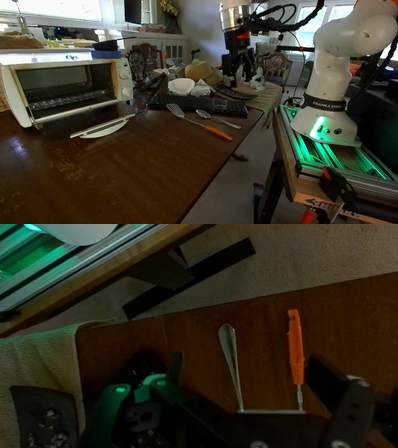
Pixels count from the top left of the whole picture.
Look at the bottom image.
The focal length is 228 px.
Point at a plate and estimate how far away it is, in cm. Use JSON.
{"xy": [44, 394], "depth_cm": 34.0}
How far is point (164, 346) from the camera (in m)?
0.349
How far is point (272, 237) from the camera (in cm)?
102.1
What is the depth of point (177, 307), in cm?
110.9
